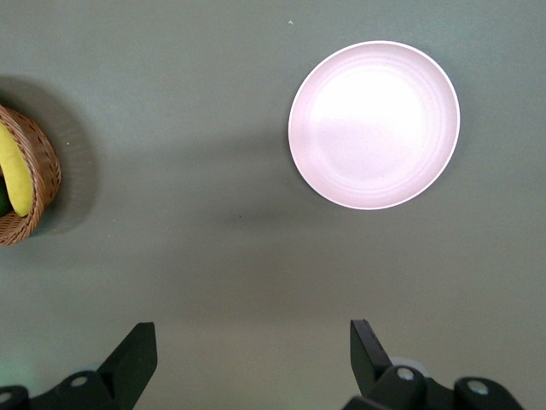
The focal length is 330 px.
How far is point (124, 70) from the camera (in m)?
0.449
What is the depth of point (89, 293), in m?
0.594
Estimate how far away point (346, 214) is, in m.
0.454
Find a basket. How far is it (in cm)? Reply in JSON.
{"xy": [35, 145], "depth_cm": 47.0}
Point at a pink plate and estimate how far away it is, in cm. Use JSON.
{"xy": [376, 119], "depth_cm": 40.3}
